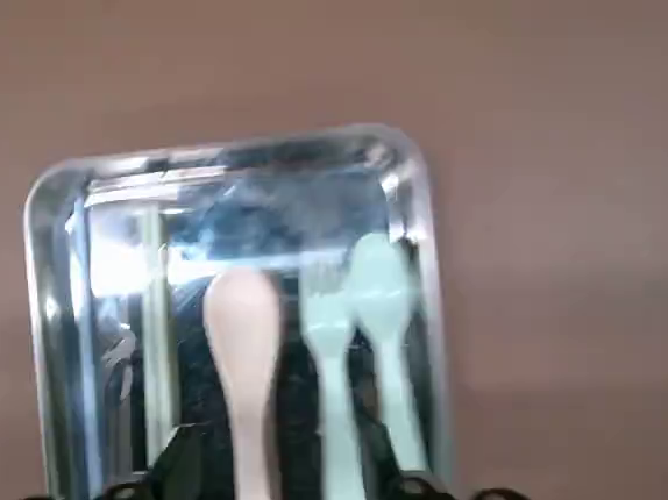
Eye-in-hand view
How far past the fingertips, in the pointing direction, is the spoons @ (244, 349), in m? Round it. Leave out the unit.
0.08

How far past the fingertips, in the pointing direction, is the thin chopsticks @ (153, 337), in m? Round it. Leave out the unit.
0.09

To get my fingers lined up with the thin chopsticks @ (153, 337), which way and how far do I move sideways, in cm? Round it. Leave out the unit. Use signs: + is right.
-8

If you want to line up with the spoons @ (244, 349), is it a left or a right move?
left

